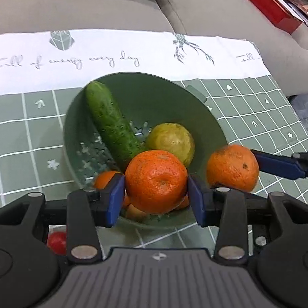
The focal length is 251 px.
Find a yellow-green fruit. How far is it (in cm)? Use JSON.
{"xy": [171, 139], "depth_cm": 30.2}
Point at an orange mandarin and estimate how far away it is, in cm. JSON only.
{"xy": [156, 181], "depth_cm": 14.1}
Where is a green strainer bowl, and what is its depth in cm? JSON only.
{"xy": [167, 100], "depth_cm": 34.2}
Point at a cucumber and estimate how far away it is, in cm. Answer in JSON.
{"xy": [114, 127], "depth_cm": 27.0}
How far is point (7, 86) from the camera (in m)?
0.32
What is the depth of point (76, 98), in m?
0.26
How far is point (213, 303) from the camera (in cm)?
4.3
